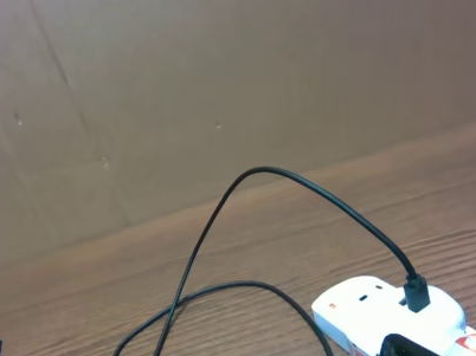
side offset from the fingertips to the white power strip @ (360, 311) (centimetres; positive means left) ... -12.4
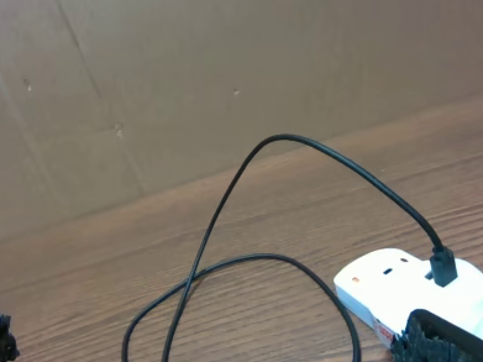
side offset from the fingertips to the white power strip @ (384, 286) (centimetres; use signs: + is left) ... -12.4
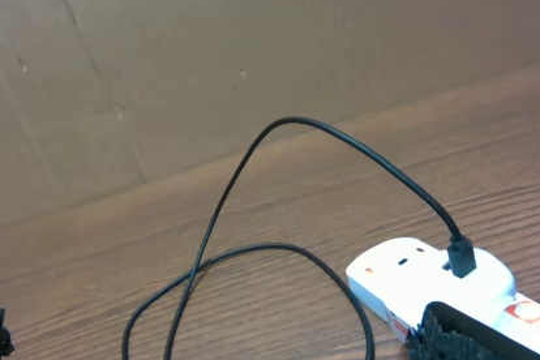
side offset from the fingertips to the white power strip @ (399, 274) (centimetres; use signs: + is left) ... -12.6
